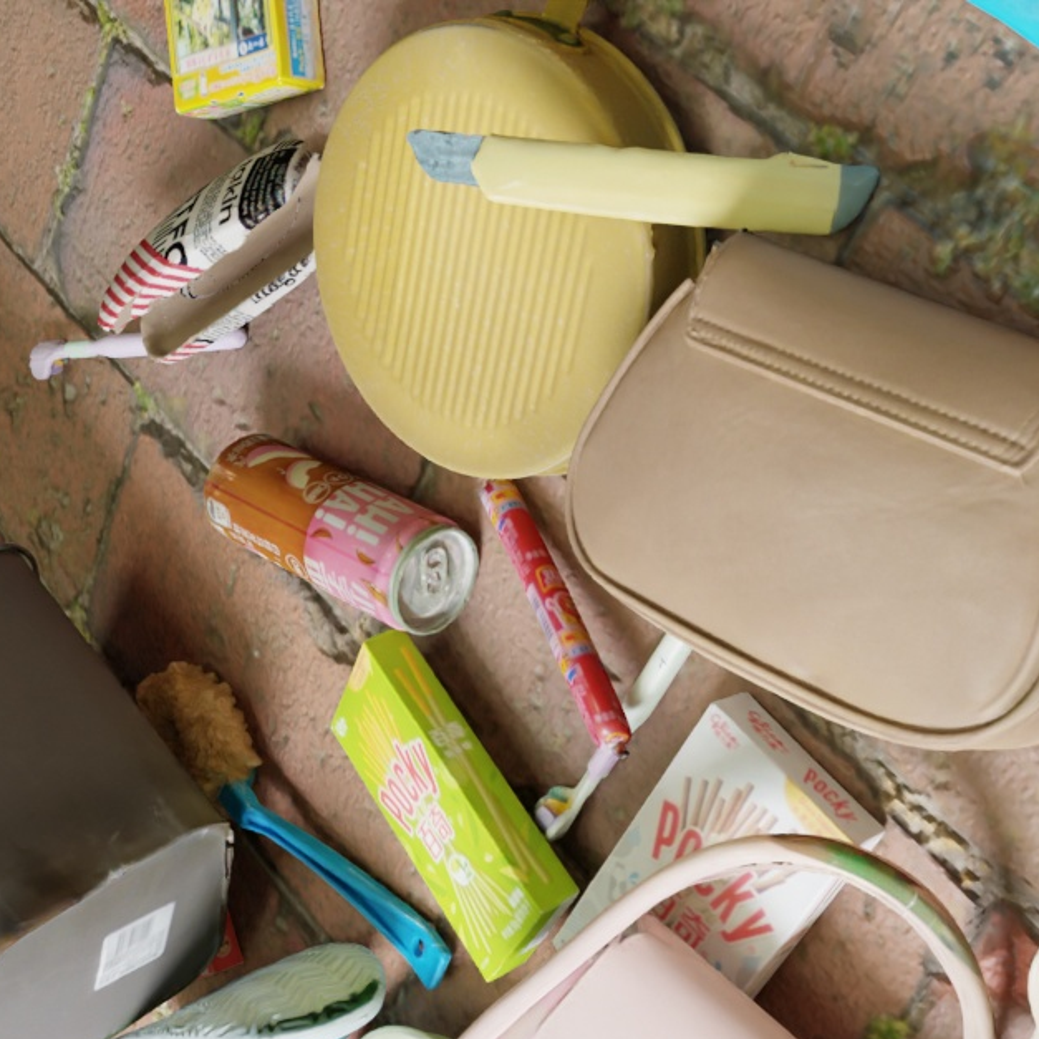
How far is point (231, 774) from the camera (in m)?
0.803
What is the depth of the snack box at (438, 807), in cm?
72.9
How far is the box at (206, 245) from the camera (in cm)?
78.4
